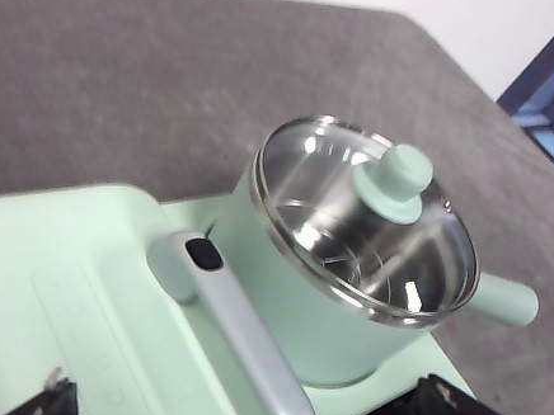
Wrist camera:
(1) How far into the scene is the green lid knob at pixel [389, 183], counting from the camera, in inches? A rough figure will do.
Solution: Estimated at 13 inches.
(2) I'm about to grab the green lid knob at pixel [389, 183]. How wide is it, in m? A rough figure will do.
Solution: Somewhere near 0.04 meters.
